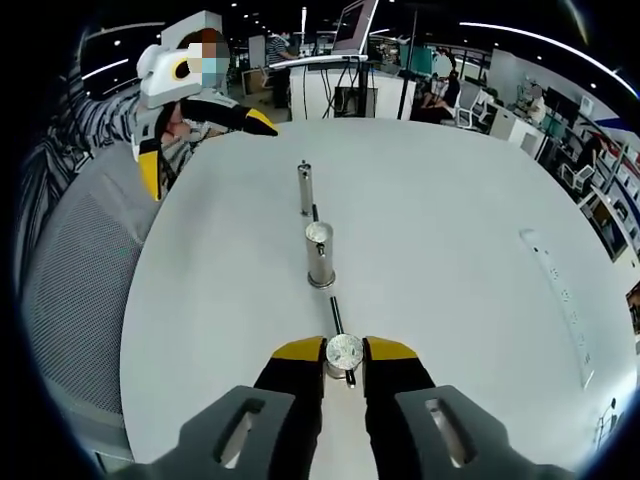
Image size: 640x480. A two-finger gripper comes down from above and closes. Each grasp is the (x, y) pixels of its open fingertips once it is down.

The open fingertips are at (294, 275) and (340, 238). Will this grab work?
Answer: Yes

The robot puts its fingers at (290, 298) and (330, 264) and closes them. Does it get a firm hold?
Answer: No

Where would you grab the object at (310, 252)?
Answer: [[301, 273], [337, 242]]

